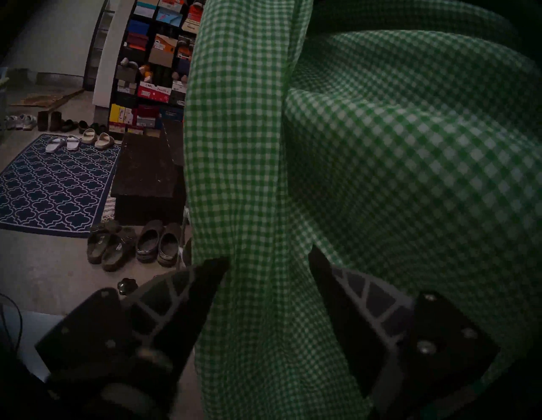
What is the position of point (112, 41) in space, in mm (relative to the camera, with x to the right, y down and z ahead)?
(-1329, -1407, 1356)

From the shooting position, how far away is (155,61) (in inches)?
61.57

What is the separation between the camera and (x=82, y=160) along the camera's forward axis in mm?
1243

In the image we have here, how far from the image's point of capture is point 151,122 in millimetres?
1857

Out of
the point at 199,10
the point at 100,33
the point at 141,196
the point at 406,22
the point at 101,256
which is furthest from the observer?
the point at 100,33

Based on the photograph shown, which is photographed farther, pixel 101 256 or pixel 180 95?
pixel 180 95

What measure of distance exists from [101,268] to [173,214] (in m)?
0.443

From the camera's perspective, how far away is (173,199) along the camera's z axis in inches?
41.16

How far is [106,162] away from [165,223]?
0.789 metres

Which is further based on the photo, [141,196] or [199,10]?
[199,10]

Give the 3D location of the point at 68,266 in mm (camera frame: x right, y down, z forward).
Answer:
(-776, 236, 656)

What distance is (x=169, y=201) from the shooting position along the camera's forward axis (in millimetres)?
1042

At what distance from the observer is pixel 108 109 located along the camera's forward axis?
1630mm

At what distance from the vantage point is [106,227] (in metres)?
0.829

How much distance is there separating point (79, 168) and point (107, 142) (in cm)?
50.5

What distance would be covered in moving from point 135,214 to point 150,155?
1.860 ft

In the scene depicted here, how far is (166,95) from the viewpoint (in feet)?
5.789
